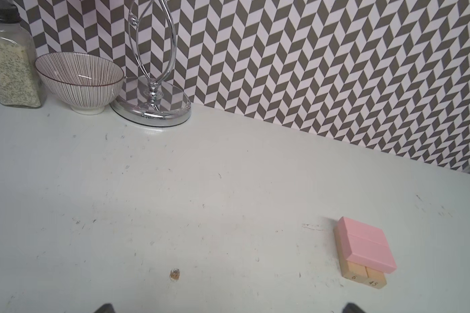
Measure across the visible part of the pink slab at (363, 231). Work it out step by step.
Real size ≈ 6.5 cm
Edges: (338, 225), (385, 237)
Size in the image = √((385 − 338)² + (237 − 225)²) = 49 px
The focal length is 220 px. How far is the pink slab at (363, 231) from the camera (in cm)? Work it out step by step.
Distance from the camera = focal length × real size / size in the image = 220 × 6.5 / 49 = 29.2 cm
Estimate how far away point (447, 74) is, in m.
0.50
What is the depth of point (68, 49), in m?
0.46
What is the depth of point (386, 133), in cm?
58.4
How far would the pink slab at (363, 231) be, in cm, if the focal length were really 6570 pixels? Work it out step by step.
Distance from the camera = focal length × real size / size in the image = 6570 × 6.5 / 49 = 871.5 cm
